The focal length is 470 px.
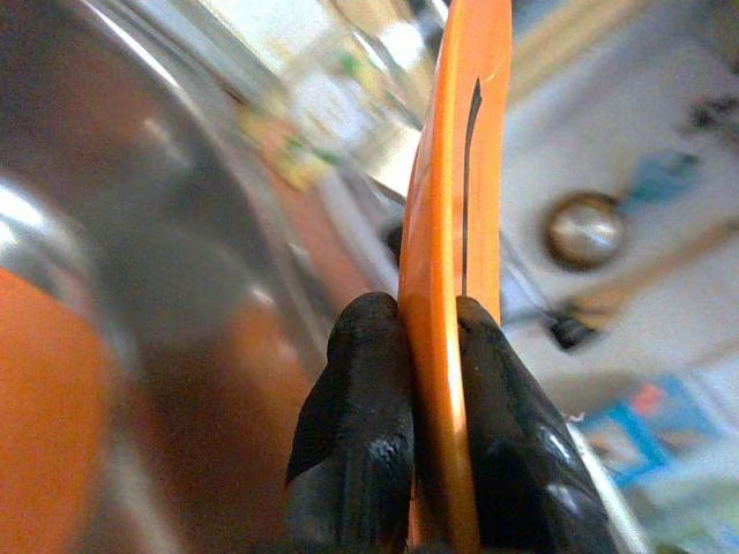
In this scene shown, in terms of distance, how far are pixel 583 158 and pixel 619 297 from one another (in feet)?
0.85

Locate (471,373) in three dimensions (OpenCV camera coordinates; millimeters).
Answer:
(14, 13, 66)

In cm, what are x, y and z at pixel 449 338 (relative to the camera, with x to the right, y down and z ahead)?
(1.1, 0.8, 6.5)

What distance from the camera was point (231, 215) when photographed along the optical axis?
303 mm

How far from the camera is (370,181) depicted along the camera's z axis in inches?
20.27

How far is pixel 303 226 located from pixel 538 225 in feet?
2.01

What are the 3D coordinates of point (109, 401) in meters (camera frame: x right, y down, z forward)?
(-0.171, 0.079, 0.300)

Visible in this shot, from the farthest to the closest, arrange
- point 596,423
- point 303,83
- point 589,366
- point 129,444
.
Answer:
point 589,366 > point 596,423 > point 303,83 > point 129,444

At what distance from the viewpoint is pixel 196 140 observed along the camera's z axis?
12.01 inches

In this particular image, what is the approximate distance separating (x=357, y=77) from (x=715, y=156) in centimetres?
76.2

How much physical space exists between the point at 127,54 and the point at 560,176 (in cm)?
76.1

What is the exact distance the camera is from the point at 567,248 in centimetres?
82.2

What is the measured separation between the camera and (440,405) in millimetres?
63

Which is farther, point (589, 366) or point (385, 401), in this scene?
point (589, 366)

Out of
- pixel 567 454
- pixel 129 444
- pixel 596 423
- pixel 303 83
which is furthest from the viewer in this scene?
pixel 596 423

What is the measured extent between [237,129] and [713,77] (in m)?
0.88

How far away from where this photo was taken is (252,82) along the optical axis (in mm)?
408

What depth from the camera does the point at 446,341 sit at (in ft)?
0.21

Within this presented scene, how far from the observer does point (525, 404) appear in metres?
0.06

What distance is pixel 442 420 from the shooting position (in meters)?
0.06

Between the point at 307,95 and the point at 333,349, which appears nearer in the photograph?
the point at 333,349

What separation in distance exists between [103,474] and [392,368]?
11.22 inches

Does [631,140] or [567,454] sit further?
[631,140]
